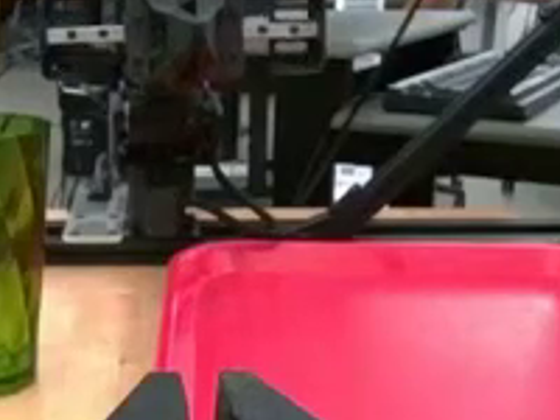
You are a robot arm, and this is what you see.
<question>Work out how far the surface at (340, 345) is from the surface at (357, 110). A rough figure will do.</question>
<answer>The distance is about 518 mm.</answer>
<question>Work out how far the surface at (119, 343) is from the surface at (77, 317). A rough figure will do.</question>
<answer>The distance is about 57 mm.</answer>
<question>Work out how far the surface at (152, 49) is from the surface at (236, 396). A rough figure will do.</question>
<answer>The distance is about 477 mm.</answer>
